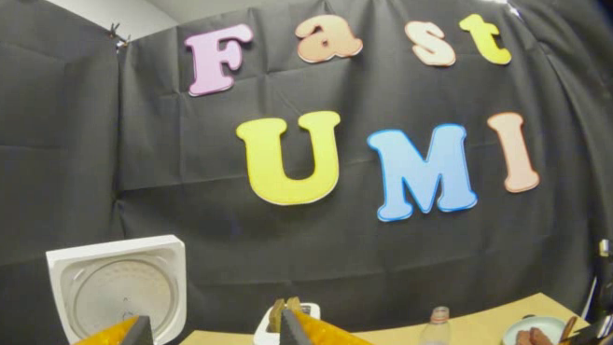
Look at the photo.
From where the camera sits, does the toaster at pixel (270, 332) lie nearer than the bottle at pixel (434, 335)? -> No
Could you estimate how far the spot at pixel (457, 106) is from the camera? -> 102.7 centimetres
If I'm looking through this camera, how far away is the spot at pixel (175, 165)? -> 108.8 centimetres
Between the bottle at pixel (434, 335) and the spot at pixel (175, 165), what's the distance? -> 106.9 centimetres
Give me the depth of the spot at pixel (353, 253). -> 98.6 centimetres
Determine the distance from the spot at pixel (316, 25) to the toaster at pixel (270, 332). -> 125.5 centimetres
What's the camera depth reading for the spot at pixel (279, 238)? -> 100.7 centimetres
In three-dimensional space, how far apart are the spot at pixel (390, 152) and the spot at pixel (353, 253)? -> 40.7 centimetres
